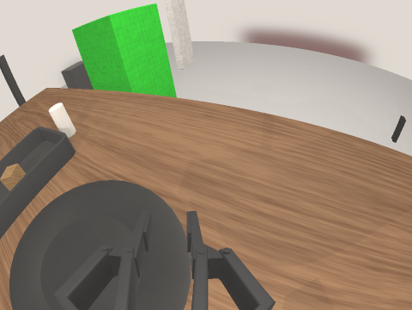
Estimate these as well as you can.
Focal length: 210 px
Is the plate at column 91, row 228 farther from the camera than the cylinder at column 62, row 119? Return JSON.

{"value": false}

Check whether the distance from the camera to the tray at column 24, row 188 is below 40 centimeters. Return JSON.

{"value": true}

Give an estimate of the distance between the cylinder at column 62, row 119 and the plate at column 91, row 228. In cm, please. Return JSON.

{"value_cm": 27.0}

